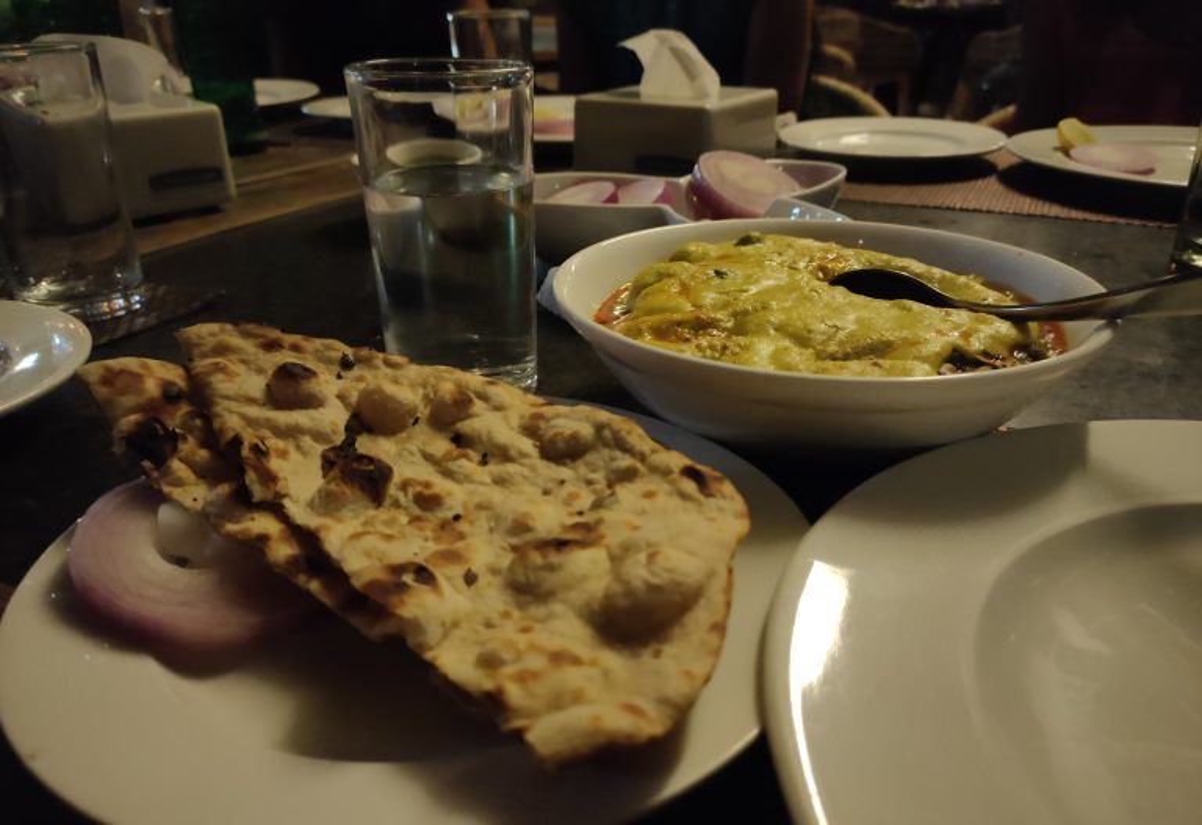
1. Do you think the naan bread @ (489, 526) or the woven placemat @ (1013, 190) is closer to the camera?
Between the woven placemat @ (1013, 190) and the naan bread @ (489, 526), the nearer to the camera turns out to be the naan bread.
2. Estimate the distance that separates the creamy curry dish @ (816, 312) and the drinking glass of water @ (449, 208). [cm]
The estimated distance from the drinking glass of water @ (449, 208) to the creamy curry dish @ (816, 312) is 16.0 centimeters.
3. Let me know the depth of the white bowl of curry @ (822, 337). [cm]
The depth of the white bowl of curry @ (822, 337) is 45.5 centimeters.
4. Has the drinking glass of water @ (449, 208) got more than 90 centimeters of space between it and the camera?
Nope
5. Which lies at a shorter distance from the camera: the creamy curry dish @ (816, 312) or the surface at (891, 614)?
Measured from the camera, the closer of the creamy curry dish @ (816, 312) and the surface at (891, 614) is the surface at (891, 614).
6. The surface at (485, 130): more than 70 centimeters from the lens or not?
Nope
7. From the camera, how far is the surface at (176, 637)? [cm]
Looking through the camera, the surface at (176, 637) is about 35.7 centimeters away.
8. Taking depth into account, what's the distance between the naan bread @ (489, 526) and the white bowl of curry @ (822, 337)? [cm]
Taking depth into account, the naan bread @ (489, 526) and the white bowl of curry @ (822, 337) are 15.6 centimeters apart.
